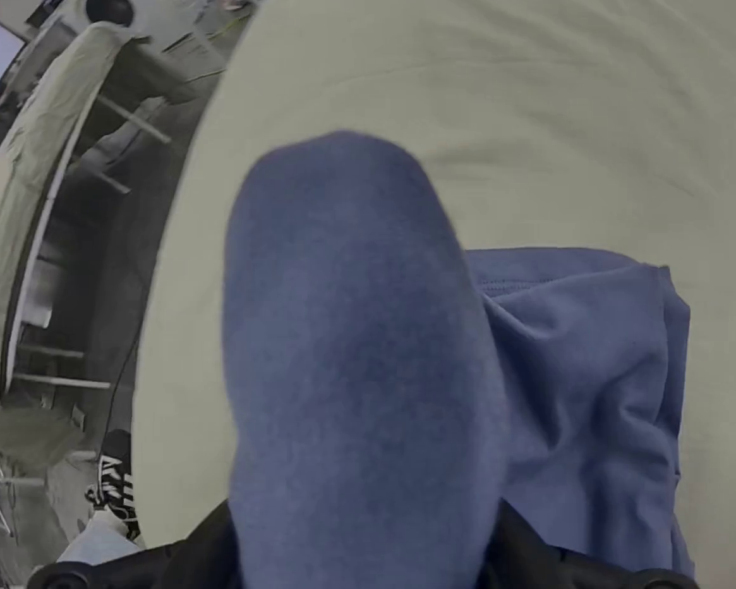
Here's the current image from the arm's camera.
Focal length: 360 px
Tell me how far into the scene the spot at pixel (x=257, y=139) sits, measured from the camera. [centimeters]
28.6 cm

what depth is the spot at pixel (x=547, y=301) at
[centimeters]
13.1 cm

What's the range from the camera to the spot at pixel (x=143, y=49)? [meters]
0.887 m

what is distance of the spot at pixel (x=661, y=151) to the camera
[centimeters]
15.7 cm

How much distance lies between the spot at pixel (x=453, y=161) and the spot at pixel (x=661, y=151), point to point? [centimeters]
13.3 cm

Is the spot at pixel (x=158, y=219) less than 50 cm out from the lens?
no

